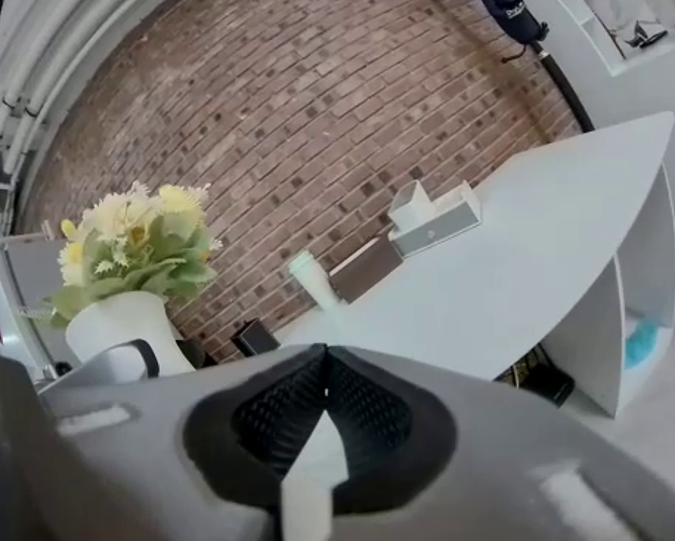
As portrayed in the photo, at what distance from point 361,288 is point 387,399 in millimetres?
580

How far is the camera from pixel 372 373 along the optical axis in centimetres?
8.3

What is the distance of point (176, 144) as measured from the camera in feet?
2.333

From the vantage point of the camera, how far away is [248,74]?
2.124 ft

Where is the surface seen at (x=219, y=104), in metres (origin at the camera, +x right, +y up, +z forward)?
(-0.476, 0.661, 0.676)

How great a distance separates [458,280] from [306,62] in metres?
0.924

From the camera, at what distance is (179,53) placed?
59.3cm

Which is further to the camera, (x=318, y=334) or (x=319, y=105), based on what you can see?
(x=319, y=105)

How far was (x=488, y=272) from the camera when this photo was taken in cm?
35.9

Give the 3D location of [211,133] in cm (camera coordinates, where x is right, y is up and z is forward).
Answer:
(-50.2, 53.7, 70.7)

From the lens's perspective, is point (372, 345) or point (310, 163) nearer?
point (372, 345)

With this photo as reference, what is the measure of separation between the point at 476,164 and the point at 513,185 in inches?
10.96

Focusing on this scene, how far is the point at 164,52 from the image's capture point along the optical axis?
582 millimetres

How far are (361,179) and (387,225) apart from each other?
19.5 cm

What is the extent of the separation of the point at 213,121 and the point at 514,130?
1271mm

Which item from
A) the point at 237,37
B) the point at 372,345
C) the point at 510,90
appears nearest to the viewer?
the point at 372,345

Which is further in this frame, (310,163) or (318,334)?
(310,163)

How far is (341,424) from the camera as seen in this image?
10.2 cm

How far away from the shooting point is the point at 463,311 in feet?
1.102

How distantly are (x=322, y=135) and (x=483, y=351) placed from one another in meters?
0.793

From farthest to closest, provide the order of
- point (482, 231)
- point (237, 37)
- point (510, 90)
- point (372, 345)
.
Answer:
1. point (510, 90)
2. point (237, 37)
3. point (482, 231)
4. point (372, 345)

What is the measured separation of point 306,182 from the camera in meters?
0.766

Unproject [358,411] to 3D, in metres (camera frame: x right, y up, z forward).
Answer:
(0.009, -0.059, 0.088)
